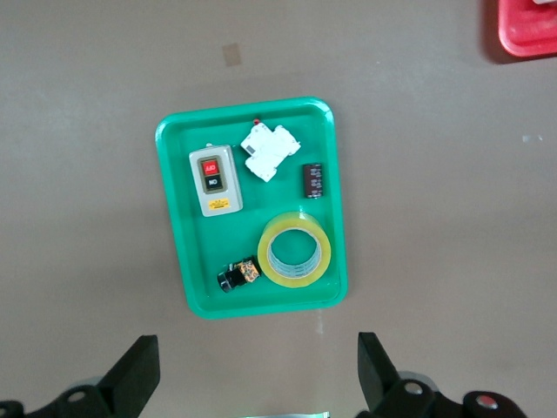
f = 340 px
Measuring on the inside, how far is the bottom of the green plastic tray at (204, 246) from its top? 0.028 m
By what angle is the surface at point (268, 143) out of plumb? 86°
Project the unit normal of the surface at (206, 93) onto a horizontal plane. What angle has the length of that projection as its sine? 0°
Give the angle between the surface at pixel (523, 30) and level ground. 3°
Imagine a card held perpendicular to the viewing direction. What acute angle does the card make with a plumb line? 77°
